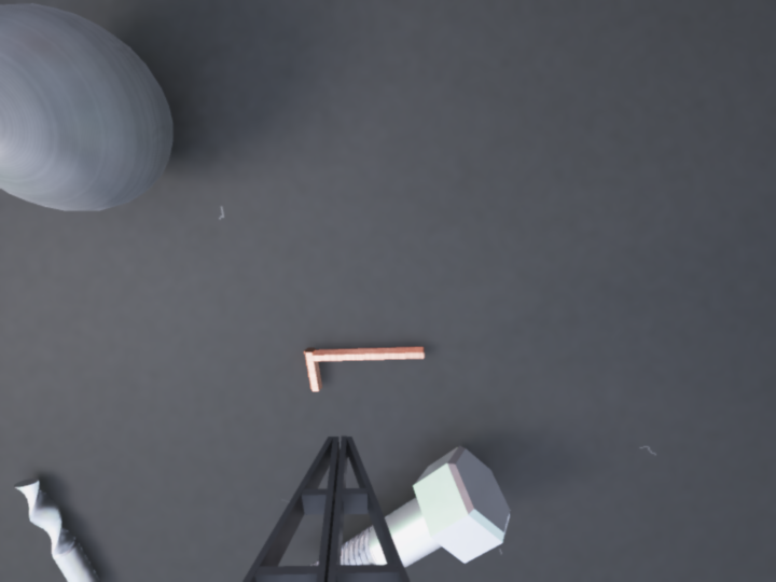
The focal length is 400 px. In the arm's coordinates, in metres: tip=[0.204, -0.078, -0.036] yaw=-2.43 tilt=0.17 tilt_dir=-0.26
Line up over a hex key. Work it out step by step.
Hex key: at (354, 355)
Spot straight below the gripper: (360, 359)
Offset right in the picture ≈ -0.003 m
Offset up in the picture ≈ 0.003 m
Picture right, in the arm's axes = (cos(yaw), sin(yaw)) = (cos(-2.43), sin(-2.43)) = (-0.757, -0.653)
Picture up, in the arm's axes = (-sin(yaw), cos(yaw)) = (0.653, -0.757)
Move = offset right × picture right + offset up × picture up = -0.003 × (-0.757, -0.653) + 0.003 × (0.653, -0.757) = (0.004, 0.000) m
Target = tip + move = (0.204, -0.078) + (0.004, 0.000) = (0.208, -0.078) m
Length of the move = √(0.004² + 0.000²) = 0.004 m
Lined up to begin with (within 0.02 m)? 0.004 < 0.02, so yes
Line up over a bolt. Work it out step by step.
Bolt: at (448, 514)
Spot straight below the gripper: (360, 359)
Offset right in the picture ≈ 0.033 m
Offset up in the picture ≈ -0.044 m
Picture right, in the arm's axes = (cos(yaw), sin(yaw)) = (cos(-2.43), sin(-2.43)) = (-0.757, -0.653)
Picture up, in the arm's axes = (-sin(yaw), cos(yaw)) = (0.653, -0.757)
Move = offset right × picture right + offset up × picture up = 0.033 × (-0.757, -0.653) + (-0.044) × (0.653, -0.757) = (-0.054, 0.012) m
Target = tip + move = (0.204, -0.078) + (-0.054, 0.012) = (0.150, -0.066) m
Length of the move = √((-0.054)² + 0.012²) = 0.055 m
Lined up to begin with (within 0.02 m)? 0.055 ≥ 0.02, so no
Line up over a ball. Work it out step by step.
Ball: at (77, 112)
Spot straight below the gripper: (360, 359)
Offset right in the picture ≈ -0.054 m
Offset up in the picture ≈ 0.082 m
Picture right, in the arm's axes = (cos(yaw), sin(yaw)) = (cos(-2.43), sin(-2.43)) = (-0.757, -0.653)
Picture up, in the arm's axes = (-sin(yaw), cos(yaw)) = (0.653, -0.757)
Move = offset right × picture right + offset up × picture up = -0.054 × (-0.757, -0.653) + 0.082 × (0.653, -0.757) = (0.094, -0.027) m
Target = tip + move = (0.204, -0.078) + (0.094, -0.027) = (0.298, -0.105) m
Length of the move = √(0.094² + (-0.027)²) = 0.098 m
Lined up to begin with (within 0.02 m)? 0.098 ≥ 0.02, so no
